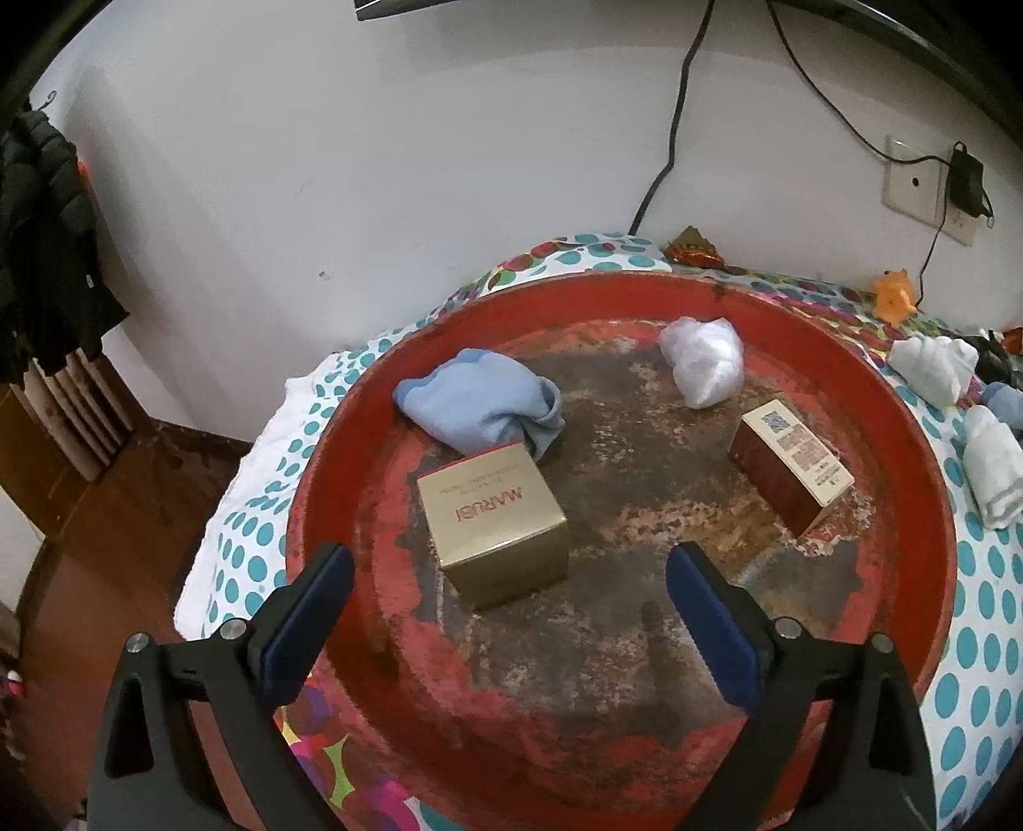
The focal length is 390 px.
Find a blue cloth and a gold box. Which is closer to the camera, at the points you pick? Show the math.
Blue cloth: pixel (480, 406), depth: about 17.5 cm
Gold box: pixel (493, 524), depth: about 12.8 cm
Compare the depths: 12.8 < 17.5
Closer to the camera: gold box
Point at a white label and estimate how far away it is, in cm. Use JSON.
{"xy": [793, 466], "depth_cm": 13.9}
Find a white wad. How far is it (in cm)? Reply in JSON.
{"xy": [704, 361], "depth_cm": 18.9}
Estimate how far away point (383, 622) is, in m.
0.148
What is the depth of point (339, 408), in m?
0.198
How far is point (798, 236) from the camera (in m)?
0.296
